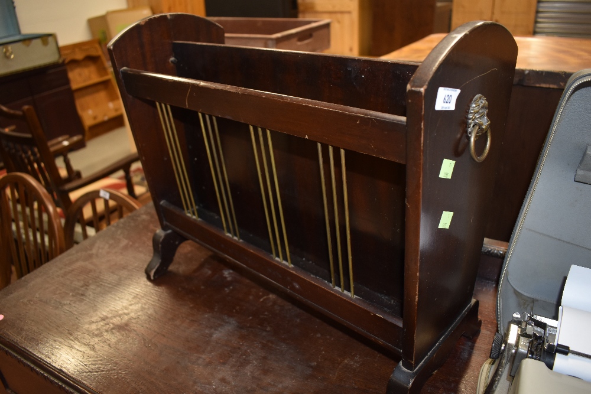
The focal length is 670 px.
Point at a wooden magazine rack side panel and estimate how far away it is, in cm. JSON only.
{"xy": [467, 183], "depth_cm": 74.8}
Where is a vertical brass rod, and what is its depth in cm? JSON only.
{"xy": [346, 220], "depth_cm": 77.6}
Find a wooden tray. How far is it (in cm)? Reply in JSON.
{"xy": [277, 33], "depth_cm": 170.7}
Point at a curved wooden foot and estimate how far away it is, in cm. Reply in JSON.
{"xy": [162, 252], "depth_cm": 108.3}
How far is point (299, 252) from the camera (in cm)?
99.3
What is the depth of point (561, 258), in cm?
81.9
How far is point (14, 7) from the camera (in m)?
2.366
